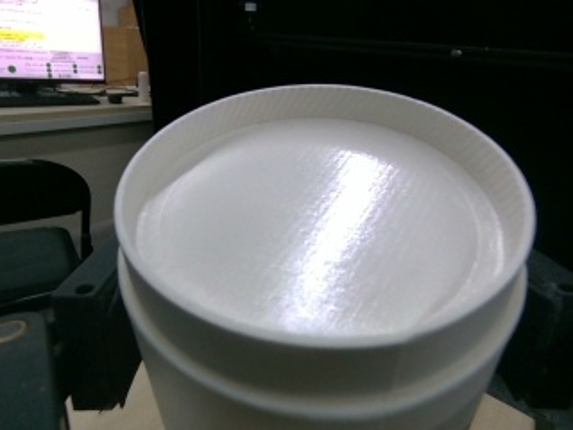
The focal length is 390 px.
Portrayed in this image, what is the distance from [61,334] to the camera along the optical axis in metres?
0.069

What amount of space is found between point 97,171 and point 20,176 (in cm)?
82.7

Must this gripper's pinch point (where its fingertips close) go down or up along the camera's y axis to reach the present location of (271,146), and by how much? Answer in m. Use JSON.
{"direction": "up", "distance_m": 0.025}

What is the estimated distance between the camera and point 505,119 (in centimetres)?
98.7

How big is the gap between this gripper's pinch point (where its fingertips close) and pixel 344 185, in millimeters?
30

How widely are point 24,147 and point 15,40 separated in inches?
17.58

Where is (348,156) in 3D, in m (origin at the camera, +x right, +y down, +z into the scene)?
(0.015, -0.014, 0.095)

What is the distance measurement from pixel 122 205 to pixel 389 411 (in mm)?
56

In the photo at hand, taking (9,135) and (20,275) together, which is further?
(9,135)

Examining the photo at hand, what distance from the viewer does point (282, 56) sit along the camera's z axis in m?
1.332

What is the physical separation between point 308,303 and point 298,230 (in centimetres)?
1.7

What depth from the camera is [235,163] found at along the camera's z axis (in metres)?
0.092

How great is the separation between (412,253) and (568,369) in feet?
0.123

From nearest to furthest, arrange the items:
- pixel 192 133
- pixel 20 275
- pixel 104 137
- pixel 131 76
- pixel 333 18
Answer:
1. pixel 192 133
2. pixel 20 275
3. pixel 333 18
4. pixel 104 137
5. pixel 131 76

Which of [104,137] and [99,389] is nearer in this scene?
[99,389]

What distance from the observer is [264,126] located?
0.107 m

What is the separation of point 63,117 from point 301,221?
5.202ft

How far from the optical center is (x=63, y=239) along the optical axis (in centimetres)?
115.5

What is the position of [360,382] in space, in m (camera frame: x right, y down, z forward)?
(0.010, 0.023, 0.053)

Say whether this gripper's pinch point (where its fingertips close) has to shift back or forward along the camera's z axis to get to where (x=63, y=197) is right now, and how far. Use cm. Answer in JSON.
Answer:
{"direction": "forward", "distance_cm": 77.9}

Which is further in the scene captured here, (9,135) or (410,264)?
(9,135)

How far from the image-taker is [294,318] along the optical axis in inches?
2.60

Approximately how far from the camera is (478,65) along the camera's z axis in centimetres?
100.2

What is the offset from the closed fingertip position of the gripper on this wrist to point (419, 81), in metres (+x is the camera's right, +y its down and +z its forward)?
(0.365, -0.378, 0.982)

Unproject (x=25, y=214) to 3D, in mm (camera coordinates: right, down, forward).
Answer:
(-610, -2, 874)

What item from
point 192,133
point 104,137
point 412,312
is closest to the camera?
point 412,312

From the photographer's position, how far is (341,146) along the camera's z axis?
0.098 meters
